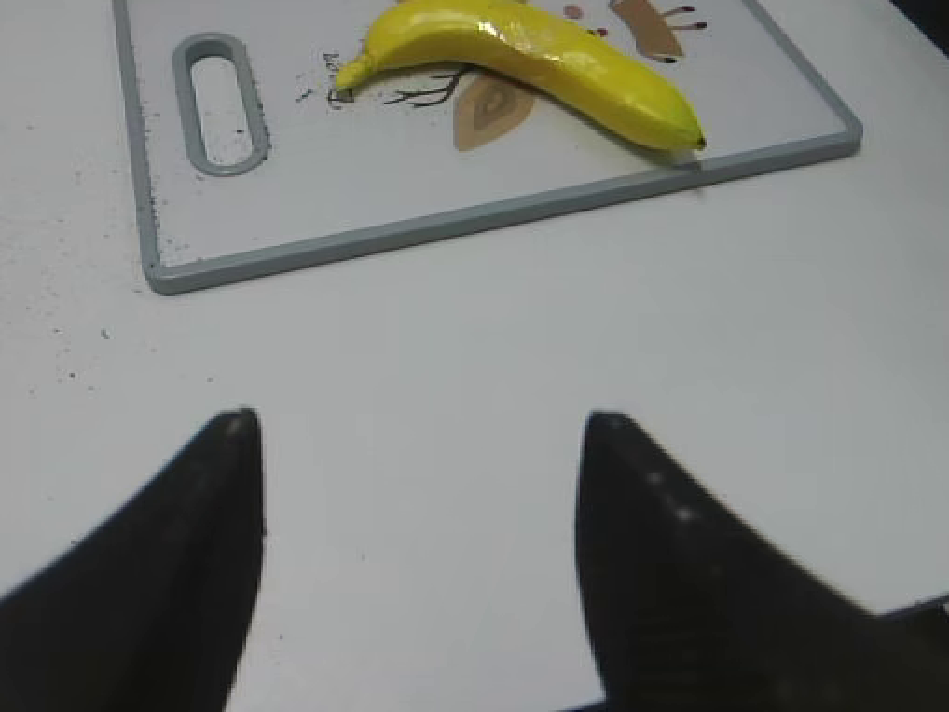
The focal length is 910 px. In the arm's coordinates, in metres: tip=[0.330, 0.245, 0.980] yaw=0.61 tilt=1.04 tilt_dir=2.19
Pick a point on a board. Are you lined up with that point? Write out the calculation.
Board: pixel (364, 191)
Where the gripper would land if lowered vertically: below the picture
Error right in the picture ≈ -0.026 m
Error up in the picture ≈ 0.249 m
Picture right, in the arm's axes = (cos(yaw), sin(yaw)) = (cos(0.61), sin(0.61)) = (0.820, 0.573)
Picture up, in the arm's axes = (-sin(yaw), cos(yaw)) = (-0.573, 0.820)
Move = error right * picture right + error up * picture up = -0.026 * (0.820, 0.573) + 0.249 * (-0.573, 0.820) = (-0.164, 0.189) m
Goal = tip + move = (0.330, 0.245) + (-0.164, 0.189) = (0.166, 0.434) m
Length of the move = sqrt((-0.164)^2 + 0.189^2) = 0.250 m
Lined up (within 0.02 m)? 0.250 >= 0.02, so no
